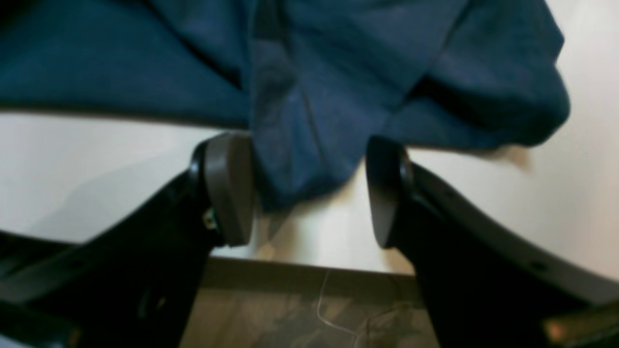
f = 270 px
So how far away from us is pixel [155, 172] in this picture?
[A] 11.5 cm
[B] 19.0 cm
A

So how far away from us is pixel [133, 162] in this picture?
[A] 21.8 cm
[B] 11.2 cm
B

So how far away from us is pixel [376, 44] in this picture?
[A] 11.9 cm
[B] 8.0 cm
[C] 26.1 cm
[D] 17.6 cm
A

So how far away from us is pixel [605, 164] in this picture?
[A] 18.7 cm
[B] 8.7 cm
A

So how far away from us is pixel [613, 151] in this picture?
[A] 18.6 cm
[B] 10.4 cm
A

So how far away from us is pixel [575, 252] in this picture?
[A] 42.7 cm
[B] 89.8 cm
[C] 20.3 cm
C

